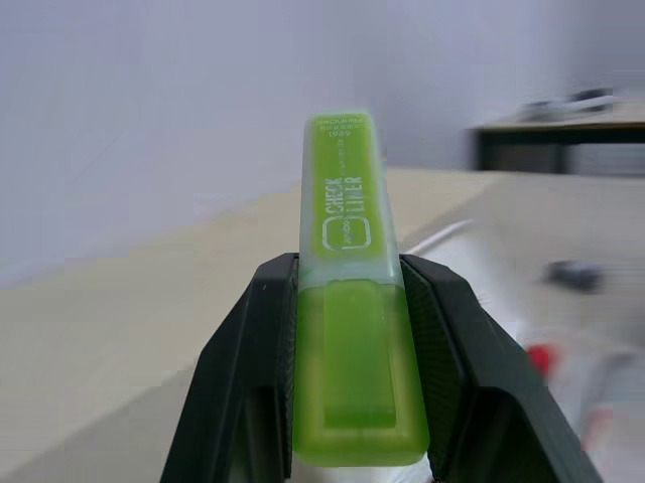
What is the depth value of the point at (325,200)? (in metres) The camera is 0.106 m from the point at (325,200).
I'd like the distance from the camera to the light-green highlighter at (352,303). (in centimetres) Close to 8.2 cm.
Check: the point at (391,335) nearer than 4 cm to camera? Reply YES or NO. NO.
